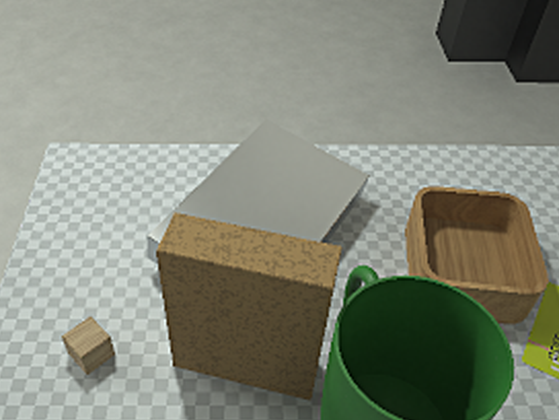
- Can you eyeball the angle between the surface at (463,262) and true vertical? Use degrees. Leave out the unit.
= 90
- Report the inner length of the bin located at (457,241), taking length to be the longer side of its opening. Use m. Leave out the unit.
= 0.096
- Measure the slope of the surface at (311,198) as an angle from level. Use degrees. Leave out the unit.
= 8
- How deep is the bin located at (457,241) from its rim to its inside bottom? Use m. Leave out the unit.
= 0.035
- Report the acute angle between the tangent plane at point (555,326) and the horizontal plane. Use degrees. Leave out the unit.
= 0
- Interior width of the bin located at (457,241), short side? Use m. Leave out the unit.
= 0.083
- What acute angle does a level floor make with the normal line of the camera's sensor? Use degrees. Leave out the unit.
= 46
